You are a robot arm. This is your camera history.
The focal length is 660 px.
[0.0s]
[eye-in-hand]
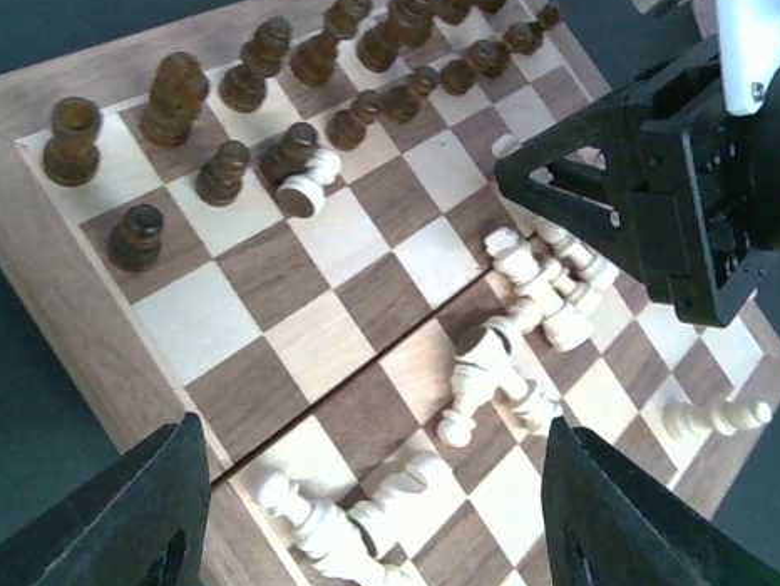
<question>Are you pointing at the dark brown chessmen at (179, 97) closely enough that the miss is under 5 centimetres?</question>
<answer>no</answer>
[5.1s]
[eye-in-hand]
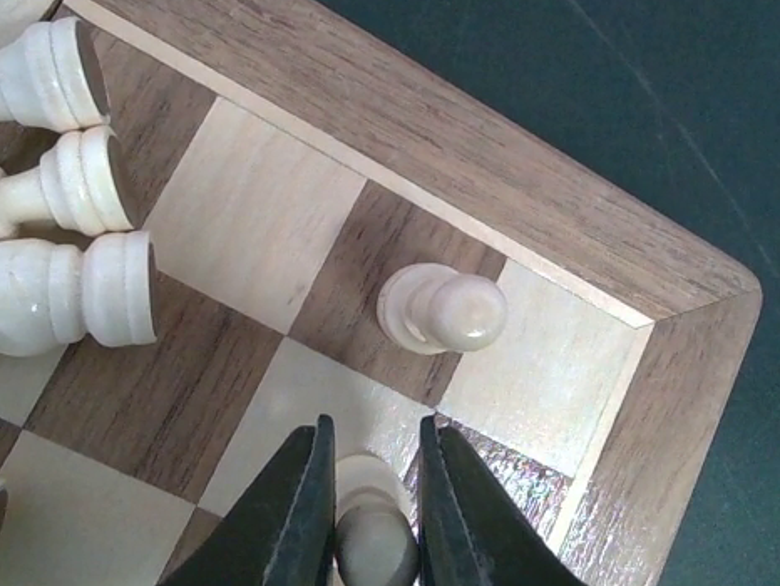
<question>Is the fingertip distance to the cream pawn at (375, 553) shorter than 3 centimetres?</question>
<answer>yes</answer>
